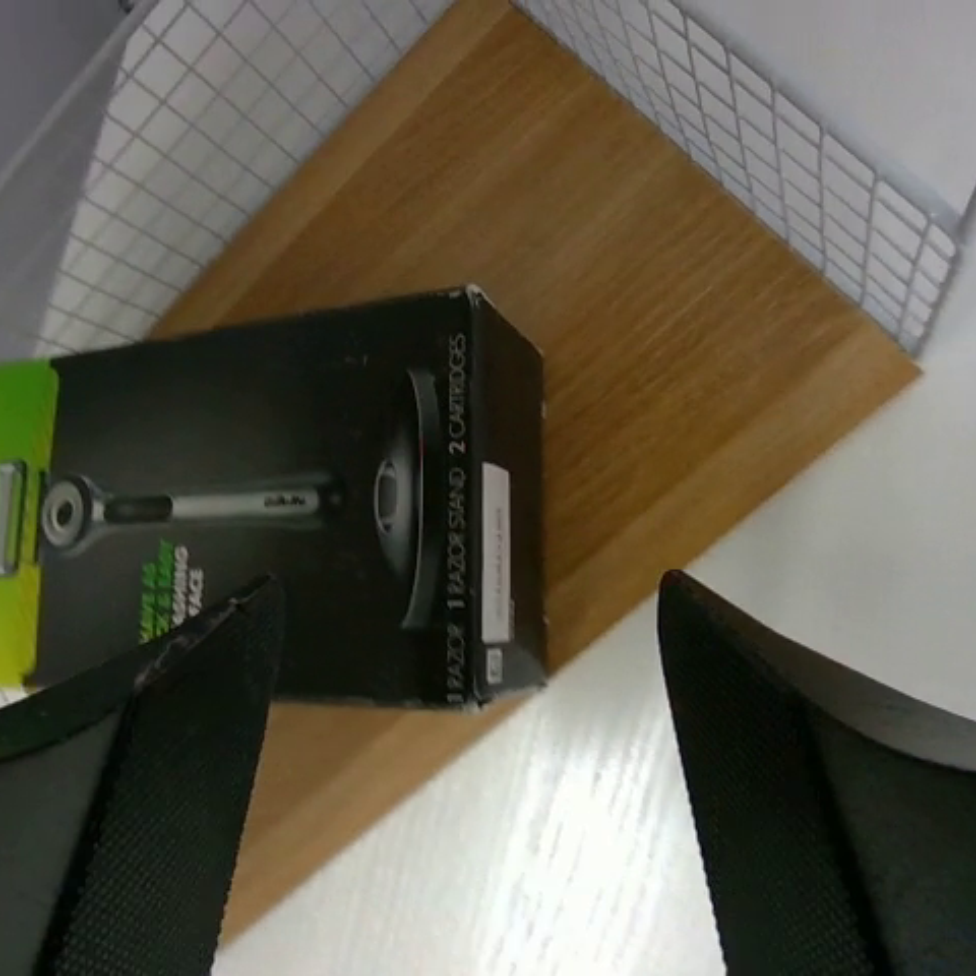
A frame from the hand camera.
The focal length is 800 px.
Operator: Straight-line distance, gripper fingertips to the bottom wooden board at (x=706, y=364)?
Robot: 10.8cm
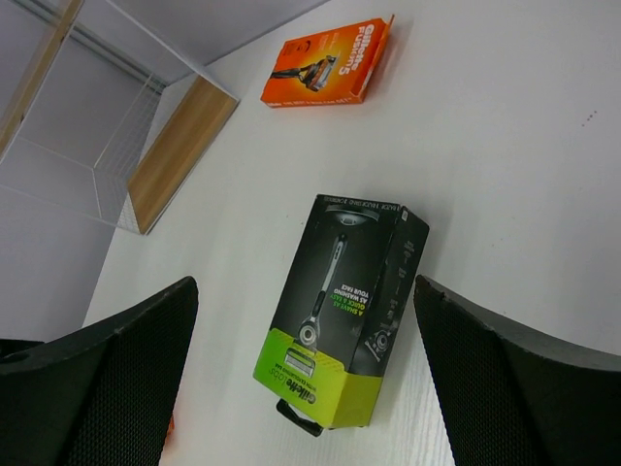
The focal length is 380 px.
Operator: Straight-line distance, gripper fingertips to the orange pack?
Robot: 40.1cm
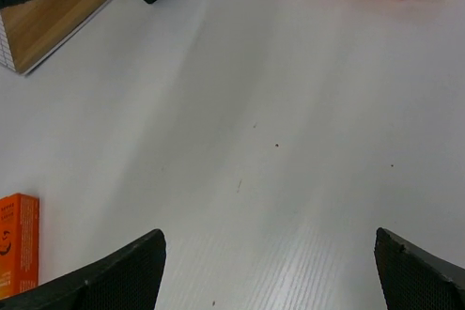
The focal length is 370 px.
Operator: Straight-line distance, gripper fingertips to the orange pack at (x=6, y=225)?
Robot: 35.4cm
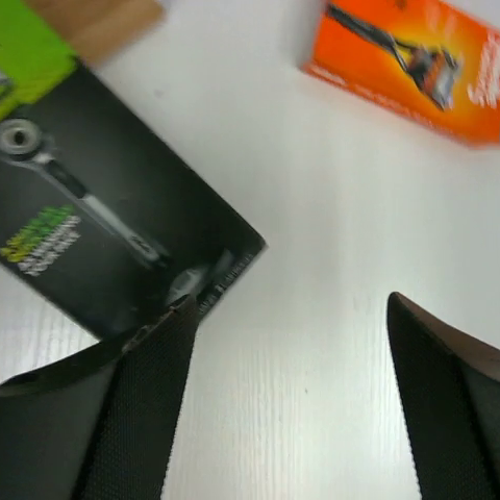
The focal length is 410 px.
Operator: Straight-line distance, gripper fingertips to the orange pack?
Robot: 27.0cm
